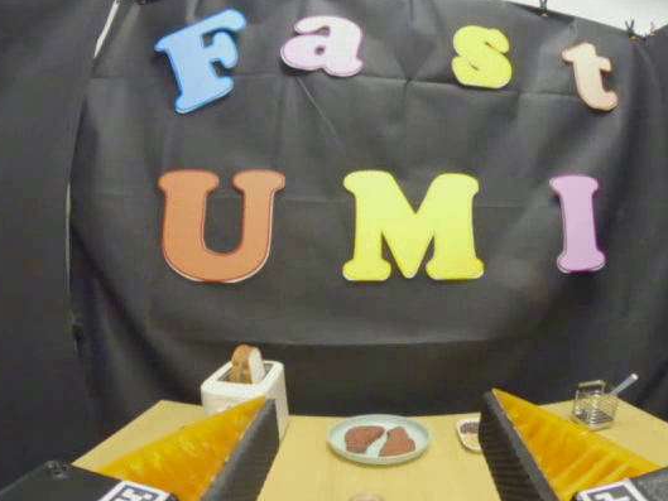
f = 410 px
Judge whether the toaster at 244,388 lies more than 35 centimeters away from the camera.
yep

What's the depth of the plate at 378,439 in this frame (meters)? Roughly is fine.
0.73 meters

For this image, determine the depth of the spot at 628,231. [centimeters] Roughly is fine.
97 centimeters

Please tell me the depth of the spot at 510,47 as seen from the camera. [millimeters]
1035 millimeters

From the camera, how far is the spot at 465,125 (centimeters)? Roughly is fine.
101 centimeters

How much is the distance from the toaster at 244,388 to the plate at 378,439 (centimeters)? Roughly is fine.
29 centimeters

